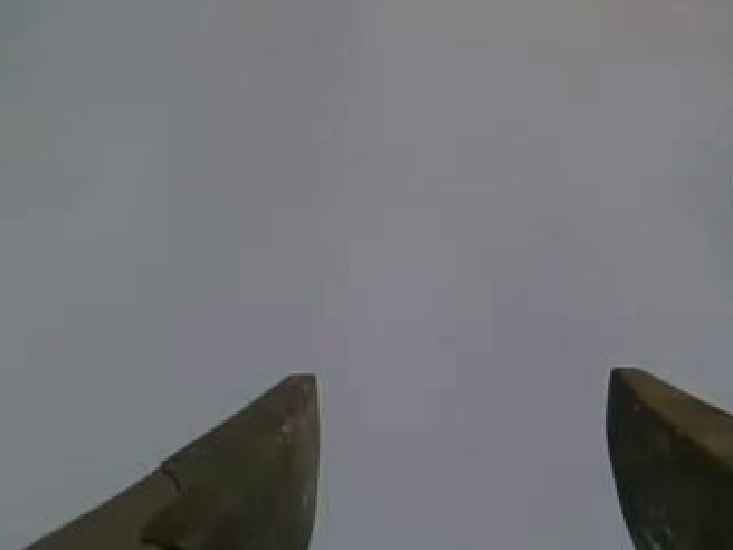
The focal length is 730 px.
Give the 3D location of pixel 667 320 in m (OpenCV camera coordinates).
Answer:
(0.108, 0.016, 0.255)

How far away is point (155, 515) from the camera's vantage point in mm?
64

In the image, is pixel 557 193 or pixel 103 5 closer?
pixel 557 193

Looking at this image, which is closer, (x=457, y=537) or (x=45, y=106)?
(x=457, y=537)

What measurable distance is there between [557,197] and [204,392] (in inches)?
6.00

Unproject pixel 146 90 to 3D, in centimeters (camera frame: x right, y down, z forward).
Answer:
(-8.9, -7.5, 29.9)

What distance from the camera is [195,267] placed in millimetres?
255

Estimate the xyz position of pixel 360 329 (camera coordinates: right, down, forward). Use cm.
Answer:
(-0.2, 1.9, 24.6)

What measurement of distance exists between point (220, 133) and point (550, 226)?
5.29 inches

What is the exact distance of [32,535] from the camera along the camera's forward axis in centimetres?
20.4

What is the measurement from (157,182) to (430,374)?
12.5 centimetres

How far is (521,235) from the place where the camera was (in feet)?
0.891

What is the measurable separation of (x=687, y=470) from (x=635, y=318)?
0.185m

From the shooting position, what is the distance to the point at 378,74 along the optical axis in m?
0.312

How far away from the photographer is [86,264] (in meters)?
0.253

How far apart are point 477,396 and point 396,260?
0.190 ft

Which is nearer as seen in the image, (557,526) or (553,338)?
(557,526)

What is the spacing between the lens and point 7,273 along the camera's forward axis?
0.817 feet

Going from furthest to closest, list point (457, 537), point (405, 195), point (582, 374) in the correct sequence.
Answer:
point (405, 195)
point (582, 374)
point (457, 537)

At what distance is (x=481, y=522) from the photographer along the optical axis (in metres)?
0.214

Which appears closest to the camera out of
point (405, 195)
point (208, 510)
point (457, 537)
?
point (208, 510)

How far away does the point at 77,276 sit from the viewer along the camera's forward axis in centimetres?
25.0

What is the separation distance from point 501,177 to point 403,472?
12.6cm
